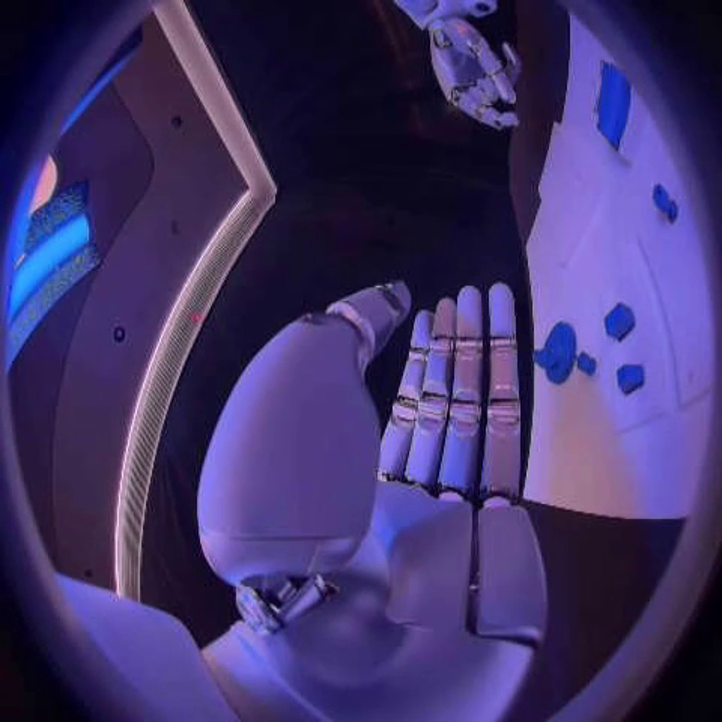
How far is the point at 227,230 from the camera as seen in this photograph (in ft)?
3.91

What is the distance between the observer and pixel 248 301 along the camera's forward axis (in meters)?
1.05

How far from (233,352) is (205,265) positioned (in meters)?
0.69

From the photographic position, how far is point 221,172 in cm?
105.4

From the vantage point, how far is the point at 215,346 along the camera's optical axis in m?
1.06

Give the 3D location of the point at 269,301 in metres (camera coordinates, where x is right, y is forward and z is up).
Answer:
(-0.483, 0.976, 0.239)

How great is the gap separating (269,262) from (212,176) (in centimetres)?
84.2

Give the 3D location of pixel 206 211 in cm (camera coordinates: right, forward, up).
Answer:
(-113.8, 106.8, 86.3)

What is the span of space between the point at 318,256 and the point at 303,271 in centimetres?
9.6

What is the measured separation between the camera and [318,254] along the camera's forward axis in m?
0.95

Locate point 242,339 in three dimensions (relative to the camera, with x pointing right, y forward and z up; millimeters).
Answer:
(-644, 977, 85)

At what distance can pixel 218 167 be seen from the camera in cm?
102.9

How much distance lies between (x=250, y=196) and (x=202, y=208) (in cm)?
37.8

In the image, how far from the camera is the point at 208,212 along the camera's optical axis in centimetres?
107.9

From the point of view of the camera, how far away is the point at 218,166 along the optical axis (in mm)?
1025

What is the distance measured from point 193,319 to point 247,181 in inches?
36.97

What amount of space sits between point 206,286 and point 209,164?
76.1cm

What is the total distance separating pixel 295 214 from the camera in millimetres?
1142
